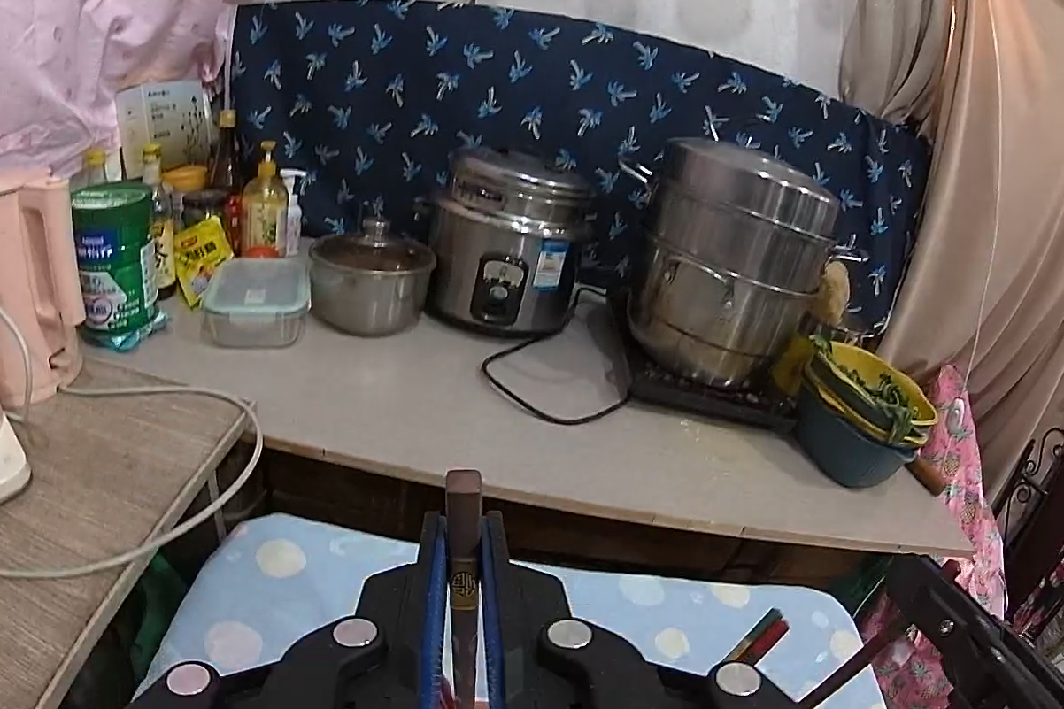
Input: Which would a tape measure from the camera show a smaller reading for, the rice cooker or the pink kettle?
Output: The pink kettle
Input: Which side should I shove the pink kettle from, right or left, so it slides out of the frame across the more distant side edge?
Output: Left
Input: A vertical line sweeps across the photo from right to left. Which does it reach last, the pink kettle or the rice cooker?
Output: The pink kettle
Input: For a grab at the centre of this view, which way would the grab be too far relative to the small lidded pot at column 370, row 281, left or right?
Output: Right
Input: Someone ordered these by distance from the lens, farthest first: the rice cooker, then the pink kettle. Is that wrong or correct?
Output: Correct
